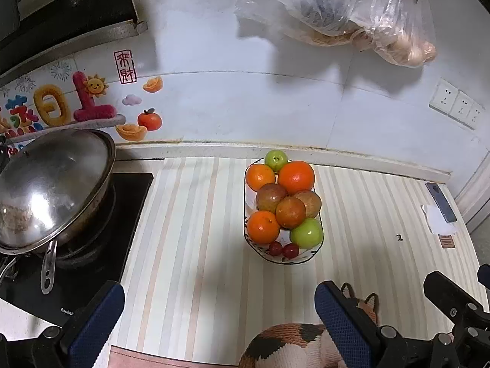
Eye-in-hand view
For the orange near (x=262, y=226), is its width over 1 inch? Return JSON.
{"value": true}

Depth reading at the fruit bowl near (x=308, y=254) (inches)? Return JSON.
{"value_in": 15.8}

